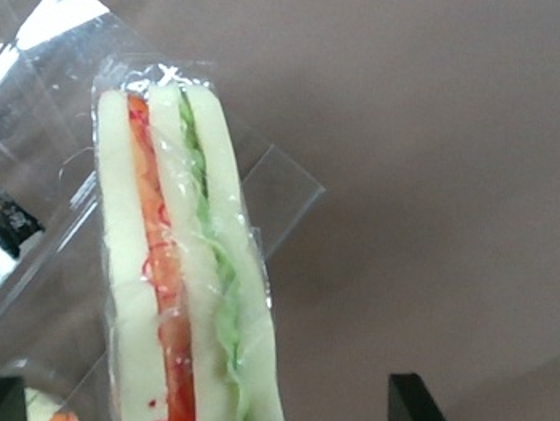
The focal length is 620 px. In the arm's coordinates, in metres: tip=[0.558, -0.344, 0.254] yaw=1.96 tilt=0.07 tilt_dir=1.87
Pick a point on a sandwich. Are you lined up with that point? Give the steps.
Sandwich: at (192, 359)
Where the gripper would land: (213, 327)
Error right in the picture ≈ -0.006 m
Error up in the picture ≈ -0.007 m
Picture right, in the arm's axes = (cos(yaw), sin(yaw)) = (cos(1.96), sin(1.96)) = (-0.379, 0.925)
Picture up, in the arm's axes = (-sin(yaw), cos(yaw)) = (-0.925, -0.379)
Move = error right × picture right + error up × picture up = -0.006 × (-0.379, 0.925) + (-0.007) × (-0.925, -0.379) = (0.009, -0.003) m
Target = tip + move = (0.558, -0.344) + (0.009, -0.003) = (0.567, -0.347) m
Distance to move = √(0.009² + (-0.003)²) = 0.009 m
Lined up (within 0.02 m)? 0.009 < 0.02, so yes
